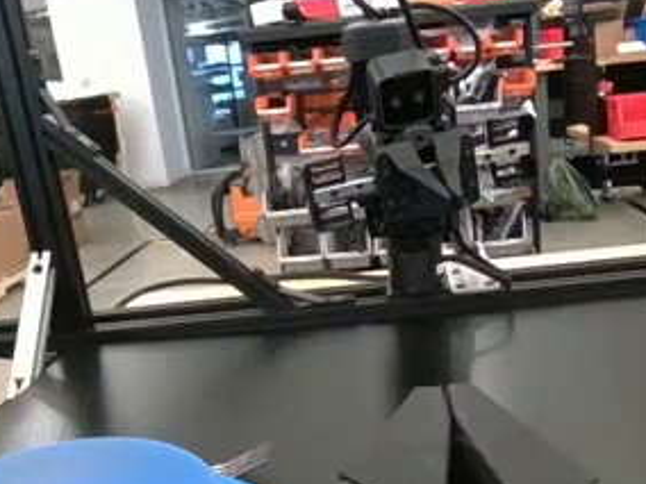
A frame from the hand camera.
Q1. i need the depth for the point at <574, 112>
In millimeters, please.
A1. Approximately 2705 millimetres.

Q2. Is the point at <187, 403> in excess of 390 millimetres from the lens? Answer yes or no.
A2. Yes.

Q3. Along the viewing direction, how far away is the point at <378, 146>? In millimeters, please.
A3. Approximately 567 millimetres.

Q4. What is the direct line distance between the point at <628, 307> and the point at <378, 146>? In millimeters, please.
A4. Approximately 295 millimetres.

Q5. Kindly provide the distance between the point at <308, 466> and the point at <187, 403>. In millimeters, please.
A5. Approximately 156 millimetres.

